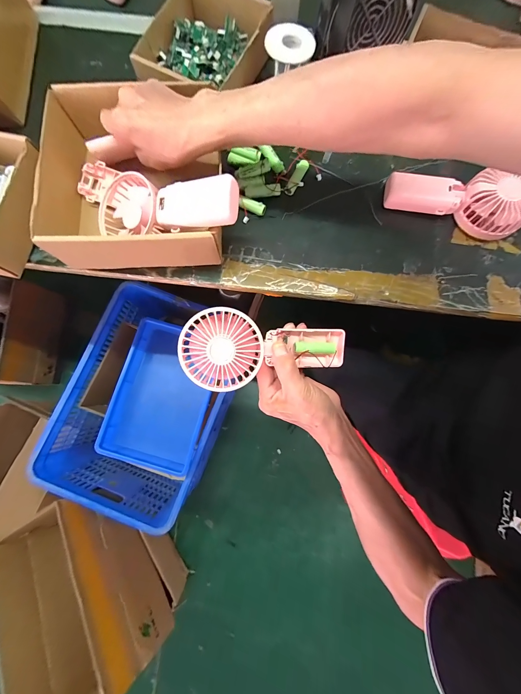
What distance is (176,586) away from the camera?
0.785m

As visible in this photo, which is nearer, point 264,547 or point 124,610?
point 124,610

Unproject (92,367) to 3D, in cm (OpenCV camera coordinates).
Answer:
(-48.2, 5.8, 74.2)

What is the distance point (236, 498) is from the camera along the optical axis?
3.081 feet

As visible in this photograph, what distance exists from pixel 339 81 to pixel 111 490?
3.109 feet

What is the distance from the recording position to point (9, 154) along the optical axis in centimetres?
33.7

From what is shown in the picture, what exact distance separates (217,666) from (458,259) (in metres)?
1.325

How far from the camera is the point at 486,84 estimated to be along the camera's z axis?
19.0cm

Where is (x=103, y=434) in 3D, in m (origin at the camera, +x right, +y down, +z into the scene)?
(-0.393, 0.218, 0.648)

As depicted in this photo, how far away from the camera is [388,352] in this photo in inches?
18.40

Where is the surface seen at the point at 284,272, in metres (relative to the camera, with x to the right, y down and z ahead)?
(0.032, -0.100, 0.348)

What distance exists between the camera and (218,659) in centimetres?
84.3

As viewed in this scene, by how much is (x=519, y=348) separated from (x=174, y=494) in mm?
924

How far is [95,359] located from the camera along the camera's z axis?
74.4cm

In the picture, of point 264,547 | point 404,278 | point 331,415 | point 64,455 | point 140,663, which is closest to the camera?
point 331,415

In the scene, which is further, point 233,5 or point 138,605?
point 138,605

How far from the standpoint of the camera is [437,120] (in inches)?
8.51

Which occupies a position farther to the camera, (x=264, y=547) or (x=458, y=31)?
(x=264, y=547)

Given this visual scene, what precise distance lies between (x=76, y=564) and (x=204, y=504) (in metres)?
0.386

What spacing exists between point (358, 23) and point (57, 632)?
1.315 meters

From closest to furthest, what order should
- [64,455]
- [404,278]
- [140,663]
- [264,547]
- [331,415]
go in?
[331,415] → [404,278] → [140,663] → [64,455] → [264,547]

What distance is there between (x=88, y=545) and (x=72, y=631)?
0.738 feet

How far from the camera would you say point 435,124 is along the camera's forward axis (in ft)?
0.716
